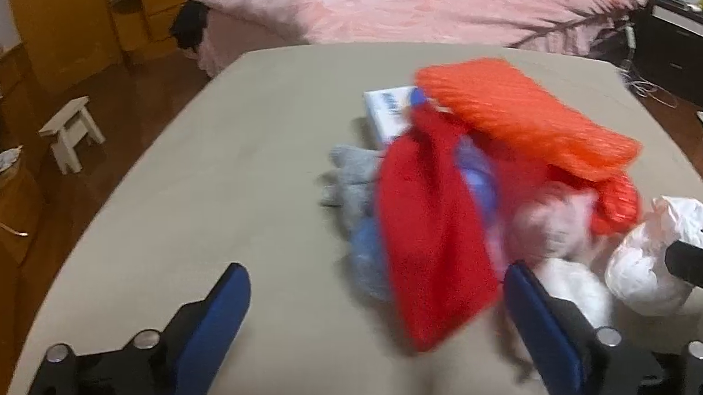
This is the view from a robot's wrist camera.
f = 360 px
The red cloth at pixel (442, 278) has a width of 4.8 centimetres.
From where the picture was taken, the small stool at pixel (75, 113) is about 121.8 centimetres away.
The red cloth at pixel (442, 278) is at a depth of 14.7 centimetres.
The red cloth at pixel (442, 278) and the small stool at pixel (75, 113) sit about 183.1 centimetres from each other.
